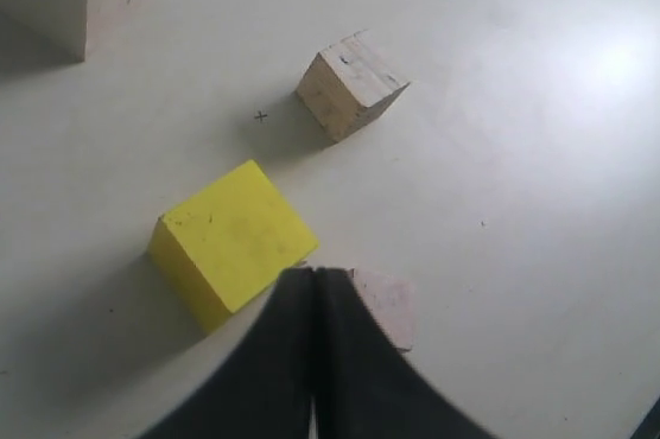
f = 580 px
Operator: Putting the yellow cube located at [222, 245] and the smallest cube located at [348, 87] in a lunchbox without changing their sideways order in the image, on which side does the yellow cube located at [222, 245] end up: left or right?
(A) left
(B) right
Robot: A
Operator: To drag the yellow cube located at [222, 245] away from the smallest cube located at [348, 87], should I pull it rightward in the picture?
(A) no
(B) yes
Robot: A
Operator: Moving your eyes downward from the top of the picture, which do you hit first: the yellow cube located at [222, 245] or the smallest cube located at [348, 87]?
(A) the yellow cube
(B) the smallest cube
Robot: B
